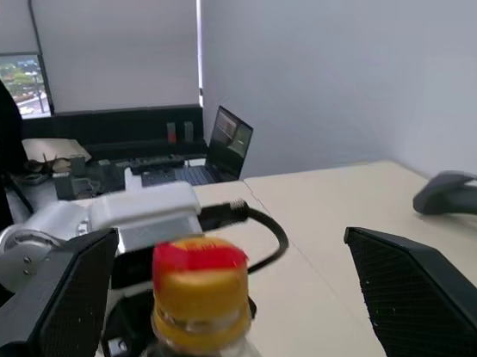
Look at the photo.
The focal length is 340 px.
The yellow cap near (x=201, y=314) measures 27 mm across.
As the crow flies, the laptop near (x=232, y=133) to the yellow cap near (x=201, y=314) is 851 mm.
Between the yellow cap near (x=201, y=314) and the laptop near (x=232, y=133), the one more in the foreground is the yellow cap.
